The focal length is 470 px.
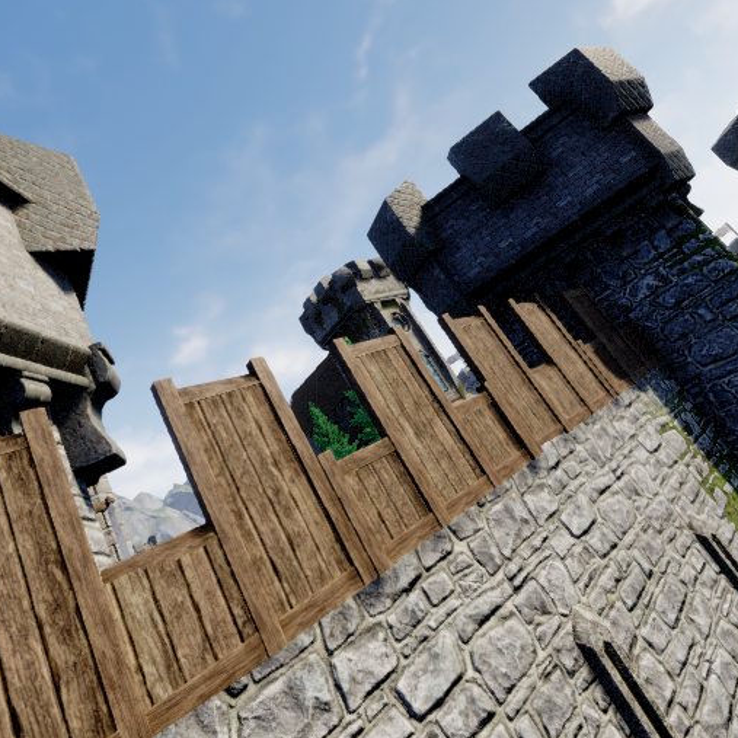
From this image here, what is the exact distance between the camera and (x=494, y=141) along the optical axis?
10729mm

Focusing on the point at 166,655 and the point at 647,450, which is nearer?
the point at 166,655

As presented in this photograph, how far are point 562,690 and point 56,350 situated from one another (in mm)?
5979

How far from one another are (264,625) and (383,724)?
1.13 m

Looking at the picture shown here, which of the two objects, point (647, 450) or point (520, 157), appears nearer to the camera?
point (647, 450)

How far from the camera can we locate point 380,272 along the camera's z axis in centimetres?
4005

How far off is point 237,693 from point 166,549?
1017mm

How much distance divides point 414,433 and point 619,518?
10.7 ft

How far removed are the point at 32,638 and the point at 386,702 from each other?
2.43m

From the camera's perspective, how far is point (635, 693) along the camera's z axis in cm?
492

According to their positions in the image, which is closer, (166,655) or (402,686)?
(166,655)

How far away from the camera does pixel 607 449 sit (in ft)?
23.7

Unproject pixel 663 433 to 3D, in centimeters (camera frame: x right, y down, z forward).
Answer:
(500, 107, 850)

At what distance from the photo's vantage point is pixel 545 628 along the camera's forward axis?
478 centimetres

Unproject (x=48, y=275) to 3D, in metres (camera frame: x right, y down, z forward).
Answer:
(-3.91, -1.14, 5.32)

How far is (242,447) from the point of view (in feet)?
12.9

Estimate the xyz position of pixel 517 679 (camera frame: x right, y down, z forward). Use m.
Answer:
(1.26, 2.67, 4.31)

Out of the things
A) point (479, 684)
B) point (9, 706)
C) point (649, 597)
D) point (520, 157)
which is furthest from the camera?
point (520, 157)

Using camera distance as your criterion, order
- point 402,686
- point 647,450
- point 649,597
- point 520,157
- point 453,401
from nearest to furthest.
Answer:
point 402,686 → point 649,597 → point 647,450 → point 520,157 → point 453,401

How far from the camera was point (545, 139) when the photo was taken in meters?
10.9

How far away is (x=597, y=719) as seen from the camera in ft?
15.0

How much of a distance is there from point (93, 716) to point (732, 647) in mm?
7171

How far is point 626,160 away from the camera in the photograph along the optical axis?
10.3 meters
